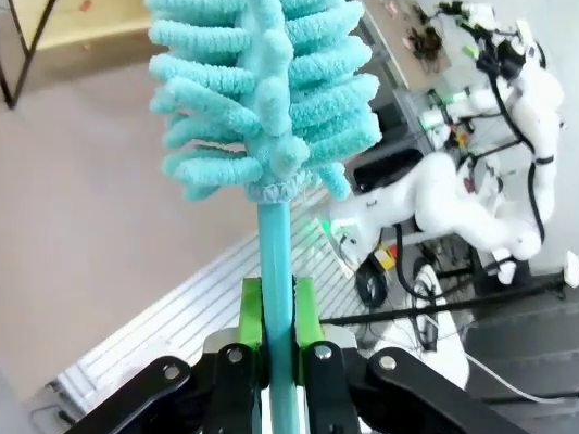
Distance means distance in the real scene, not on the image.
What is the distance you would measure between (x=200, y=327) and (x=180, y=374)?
0.771m

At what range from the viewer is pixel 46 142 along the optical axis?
1.773ft

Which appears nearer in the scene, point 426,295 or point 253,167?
point 253,167

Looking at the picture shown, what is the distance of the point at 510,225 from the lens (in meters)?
1.055

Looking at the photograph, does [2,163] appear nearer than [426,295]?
Yes

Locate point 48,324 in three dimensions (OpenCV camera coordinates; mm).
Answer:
(-349, 160, 486)

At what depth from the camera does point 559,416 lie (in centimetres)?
207.8

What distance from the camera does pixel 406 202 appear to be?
108.5cm

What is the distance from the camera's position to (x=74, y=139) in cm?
57.9

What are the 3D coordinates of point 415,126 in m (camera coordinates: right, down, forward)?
(0.693, -0.494, 2.058)

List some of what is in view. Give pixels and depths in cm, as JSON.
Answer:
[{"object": "shelves", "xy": [96, 7], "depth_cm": 47.5}, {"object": "teal chenille duster", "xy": [263, 72], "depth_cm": 9.9}]

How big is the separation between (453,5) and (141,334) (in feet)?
6.873

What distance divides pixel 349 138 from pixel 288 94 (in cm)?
2.3

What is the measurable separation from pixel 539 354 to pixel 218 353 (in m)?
3.525

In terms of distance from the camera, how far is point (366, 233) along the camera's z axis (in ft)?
3.896

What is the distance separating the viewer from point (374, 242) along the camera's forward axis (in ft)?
3.972

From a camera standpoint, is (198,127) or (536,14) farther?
(536,14)

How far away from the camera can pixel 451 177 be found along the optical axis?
103.9 cm
